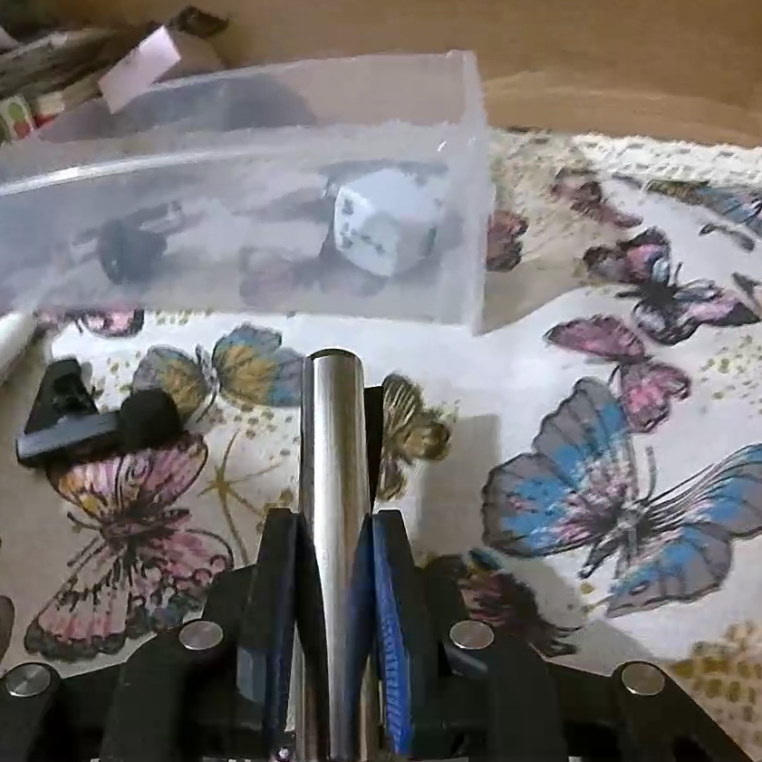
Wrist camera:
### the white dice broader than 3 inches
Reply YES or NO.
NO

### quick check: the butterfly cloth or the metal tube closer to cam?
metal tube

